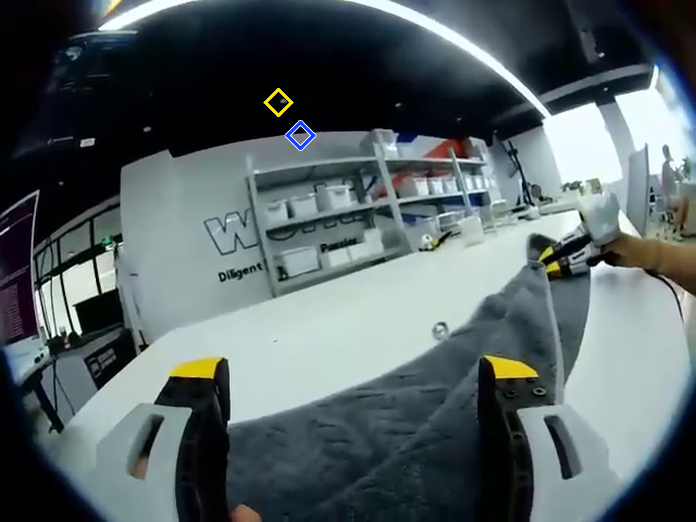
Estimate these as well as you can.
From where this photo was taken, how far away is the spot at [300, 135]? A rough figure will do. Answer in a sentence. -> The camera is separated from the spot at [300, 135] by 281 centimeters.
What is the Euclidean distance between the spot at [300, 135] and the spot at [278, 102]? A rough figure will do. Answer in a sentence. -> The 3D distance between the spot at [300, 135] and the spot at [278, 102] comes to 74 centimeters.
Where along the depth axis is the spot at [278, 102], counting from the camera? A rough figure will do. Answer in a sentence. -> The z-distance from the camera to the spot at [278, 102] is 207 centimeters.
